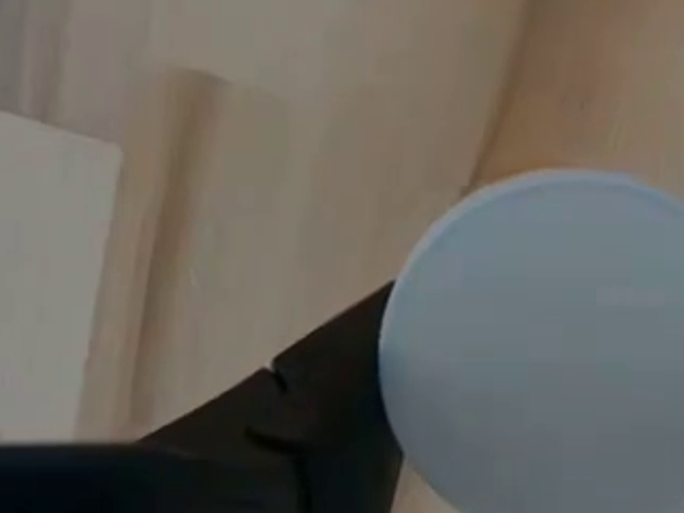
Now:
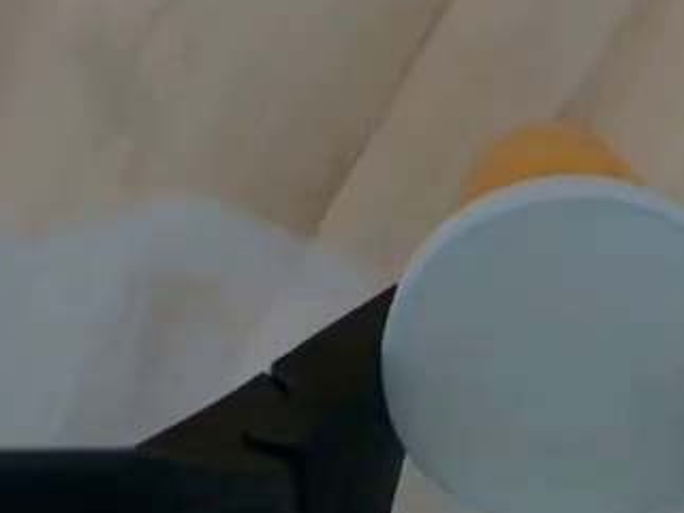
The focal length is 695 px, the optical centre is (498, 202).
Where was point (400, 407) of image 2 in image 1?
on the gripper
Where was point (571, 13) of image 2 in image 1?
out of view
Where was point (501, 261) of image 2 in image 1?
moved
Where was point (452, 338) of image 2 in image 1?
moved
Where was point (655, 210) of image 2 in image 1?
moved
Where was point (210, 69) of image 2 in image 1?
out of view
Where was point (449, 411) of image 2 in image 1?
moved
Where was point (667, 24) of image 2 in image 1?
out of view
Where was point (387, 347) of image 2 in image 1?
on the gripper
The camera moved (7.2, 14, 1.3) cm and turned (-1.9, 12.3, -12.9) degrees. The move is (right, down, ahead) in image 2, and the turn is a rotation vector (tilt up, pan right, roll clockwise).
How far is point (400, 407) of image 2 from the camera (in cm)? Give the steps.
In image 1: it moves with the camera, so can't triangulate
Depth by eye ~ 8.0 cm
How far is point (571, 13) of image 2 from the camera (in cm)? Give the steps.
In image 1: out of view, so can't triangulate
Depth by eye ~ 22.2 cm
